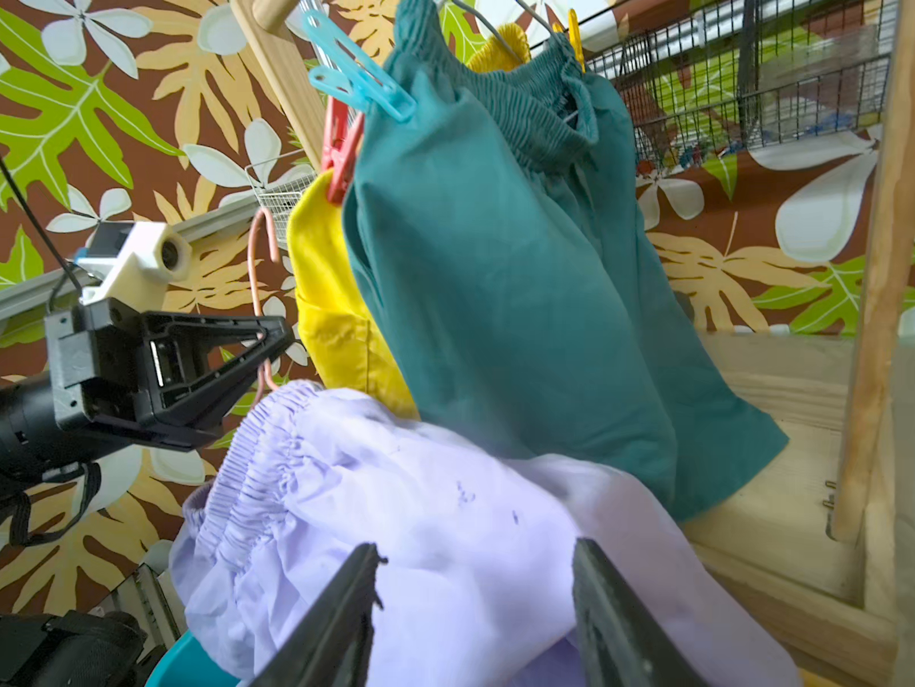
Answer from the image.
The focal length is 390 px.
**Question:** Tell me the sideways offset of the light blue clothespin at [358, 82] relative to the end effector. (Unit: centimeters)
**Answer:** left: 5.2 cm

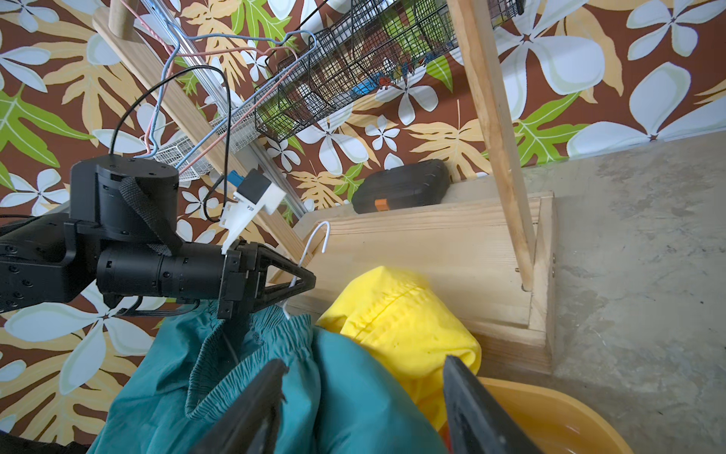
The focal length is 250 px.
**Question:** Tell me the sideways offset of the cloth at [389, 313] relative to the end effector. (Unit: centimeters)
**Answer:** right: 2.4 cm

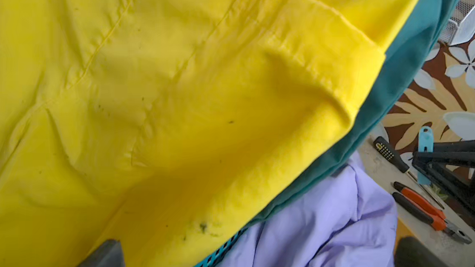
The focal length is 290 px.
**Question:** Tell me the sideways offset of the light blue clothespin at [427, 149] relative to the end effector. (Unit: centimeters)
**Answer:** right: 17.1 cm

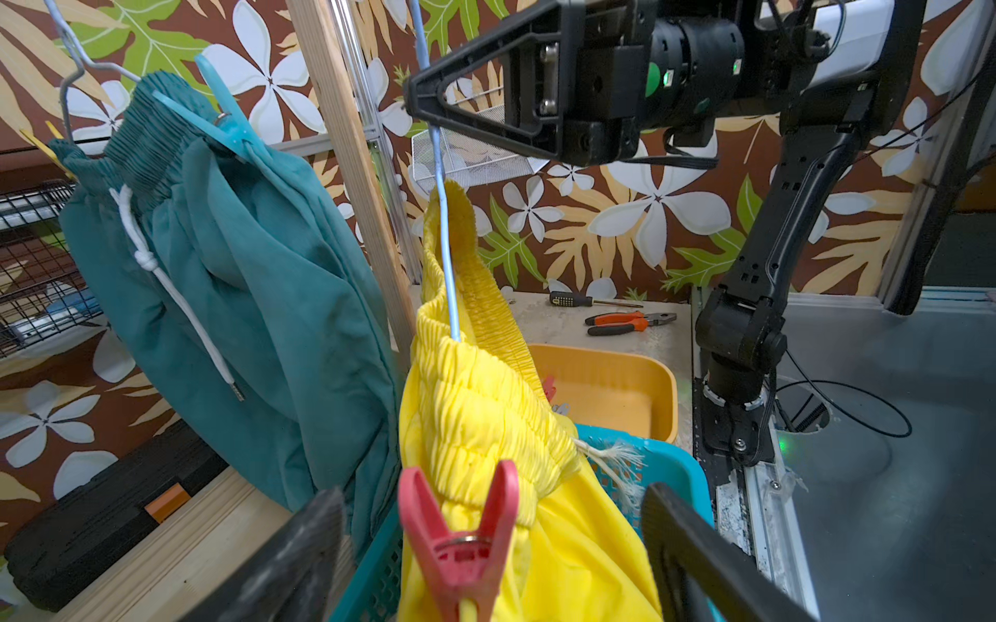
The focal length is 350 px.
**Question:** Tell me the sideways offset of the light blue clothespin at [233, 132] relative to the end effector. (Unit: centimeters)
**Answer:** left: 14.1 cm

